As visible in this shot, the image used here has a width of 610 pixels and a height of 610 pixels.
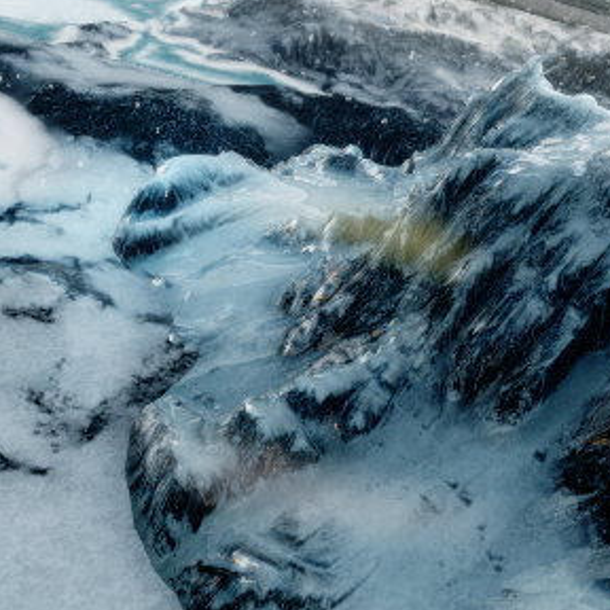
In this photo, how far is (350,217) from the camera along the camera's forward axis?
840 centimetres

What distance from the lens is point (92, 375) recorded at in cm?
688

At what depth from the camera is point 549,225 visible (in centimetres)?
546

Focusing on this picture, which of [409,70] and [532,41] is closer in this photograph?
[409,70]

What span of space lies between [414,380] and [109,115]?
363 inches

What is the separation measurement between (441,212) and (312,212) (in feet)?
12.3

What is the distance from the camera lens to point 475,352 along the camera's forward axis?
5164mm

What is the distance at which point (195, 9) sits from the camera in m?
21.4

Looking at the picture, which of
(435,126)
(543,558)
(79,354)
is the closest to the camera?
(543,558)

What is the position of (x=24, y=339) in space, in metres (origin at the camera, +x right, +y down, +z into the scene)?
(-2.88, 0.37, 7.10)

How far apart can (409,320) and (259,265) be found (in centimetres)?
319

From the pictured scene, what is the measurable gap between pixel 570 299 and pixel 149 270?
5568 millimetres

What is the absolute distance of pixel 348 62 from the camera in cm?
1904

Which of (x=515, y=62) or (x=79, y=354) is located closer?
(x=79, y=354)

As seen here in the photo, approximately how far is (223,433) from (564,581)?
285 centimetres

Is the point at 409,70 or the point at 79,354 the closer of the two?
the point at 79,354

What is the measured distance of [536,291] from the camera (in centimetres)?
514

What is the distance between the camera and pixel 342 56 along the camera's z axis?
19.1 meters

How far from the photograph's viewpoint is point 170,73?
1698cm

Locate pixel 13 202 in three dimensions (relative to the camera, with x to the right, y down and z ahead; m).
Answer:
(-4.11, -1.43, 9.89)

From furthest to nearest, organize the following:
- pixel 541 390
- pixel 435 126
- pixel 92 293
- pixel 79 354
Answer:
pixel 435 126 → pixel 92 293 → pixel 79 354 → pixel 541 390

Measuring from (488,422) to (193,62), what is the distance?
1521 centimetres

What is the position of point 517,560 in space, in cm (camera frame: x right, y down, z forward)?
(143, 171, 439)
